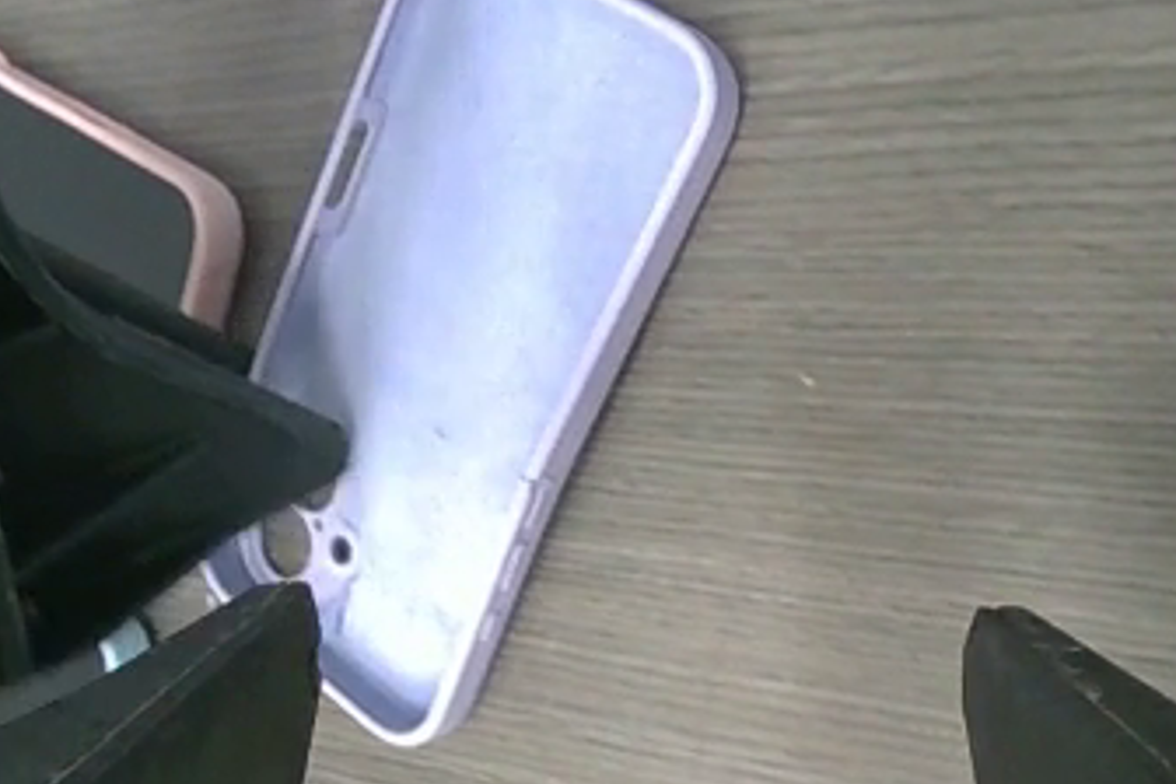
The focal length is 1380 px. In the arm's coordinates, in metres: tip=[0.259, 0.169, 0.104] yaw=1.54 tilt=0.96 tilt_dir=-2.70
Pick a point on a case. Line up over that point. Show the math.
Case: at (533, 134)
Going straight down, the gripper lands at: (937, 562)
Gap right in the picture ≈ -0.079 m
Gap up in the picture ≈ 0.076 m
Picture right, in the arm's axes = (cos(yaw), sin(yaw)) = (cos(1.54), sin(1.54)) = (0.031, 1.000)
Picture up, in the arm's axes = (-sin(yaw), cos(yaw)) = (-1.000, 0.031)
Move = gap right × picture right + gap up × picture up = -0.079 × (0.031, 1.000) + 0.076 × (-1.000, 0.031) = (-0.078, -0.077) m
New position = tip + move = (0.259, 0.169) + (-0.078, -0.077) = (0.181, 0.092) m
Distance to move = √((-0.078)² + (-0.077)²) = 0.110 m
Lined up before moving (within 0.02 m)? 0.110 ≥ 0.02, so no
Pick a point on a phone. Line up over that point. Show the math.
Phone: at (82, 180)
Going straight down, the gripper lands at: (937, 562)
Gap right in the picture ≈ -0.197 m
Gap up in the picture ≈ 0.074 m
Picture right, in the arm's axes = (cos(yaw), sin(yaw)) = (cos(1.54), sin(1.54)) = (0.031, 1.000)
Picture up, in the arm's axes = (-sin(yaw), cos(yaw)) = (-1.000, 0.031)
Move = gap right × picture right + gap up × picture up = -0.197 × (0.031, 1.000) + 0.074 × (-1.000, 0.031) = (-0.080, -0.195) m
New position = tip + move = (0.259, 0.169) + (-0.080, -0.195) = (0.179, -0.026) m
Distance to move = √((-0.080)² + (-0.195)²) = 0.211 m
Lined up before moving (within 0.02 m)? 0.211 ≥ 0.02, so no
